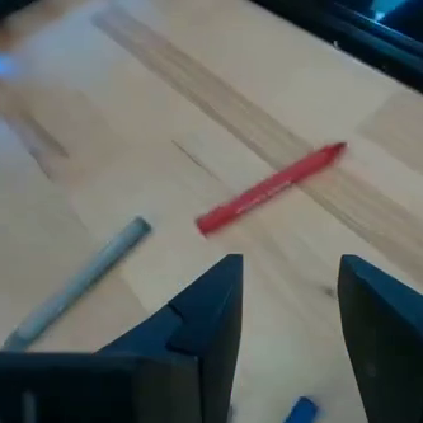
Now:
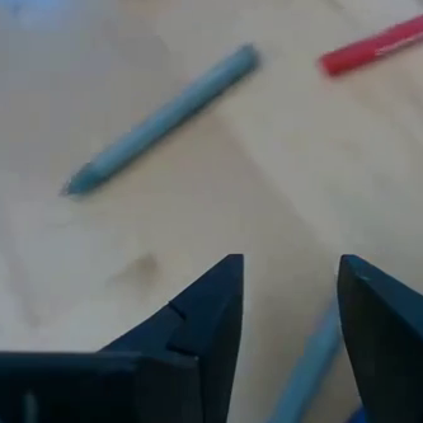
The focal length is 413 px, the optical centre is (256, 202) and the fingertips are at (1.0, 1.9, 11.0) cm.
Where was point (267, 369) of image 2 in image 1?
out of view
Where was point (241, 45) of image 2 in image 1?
[134, 217]
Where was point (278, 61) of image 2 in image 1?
[165, 225]
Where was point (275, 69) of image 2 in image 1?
[163, 231]
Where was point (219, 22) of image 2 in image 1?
[121, 196]
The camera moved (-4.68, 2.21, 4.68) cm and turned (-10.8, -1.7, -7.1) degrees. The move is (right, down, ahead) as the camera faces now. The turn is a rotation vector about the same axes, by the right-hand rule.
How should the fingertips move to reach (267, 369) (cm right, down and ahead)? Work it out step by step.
Same point in image 1: out of view, so can't triangulate
Depth by eye ≈ 12.1 cm
Right of the camera = (x − centre x) × depth / focal length = (267 − 256) × 12.1 / 413 = 0.3 cm
Down from the camera = (y − centre y) × depth / focal length = (369 − 202) × 12.1 / 413 = 4.9 cm
From the fingertips = (right, down, depth) − fingertips = (0.3, 4.9, 12.1) − (1.0, 1.9, 11.0) = (-0.7, 3.0, 1.1) cm
Between the fingers? no
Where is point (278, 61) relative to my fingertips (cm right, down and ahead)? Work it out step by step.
Same point in image 1: (165, 225)
Lens distortion: small
Corrected for the turn = (165, 225) rotated by (10.8, 1.7, 7.1) degrees = (180, 136)
Parallax in x = 180 − 278 = -98 px
Pixels from centre = 180 − 256 = -76 px
Depth = (focal length × move right − pixels from centre × move ahead) / parallax = (413 × (-4.68) − (-76) × 4.68) / (-98) = (-1932.84 − (-355.68)) / (-98) = -1577.16 / (-98) = 16.1 cm
Right of the camera = (x − centre x) × depth / focal length = (278 − 256) × 16.1 / 413 = 0.9 cm
Down from the camera = (y − centre y) × depth / focal length = (61 − 202) × 16.1 / 413 = -5.5 cm
From the fingertips = (right, down, depth) − fingertips = (0.9, -5.5, 16.1) − (1.0, 1.9, 11.0) = (-0.1, -7.4, 5.1) cm
Between the fingers? no
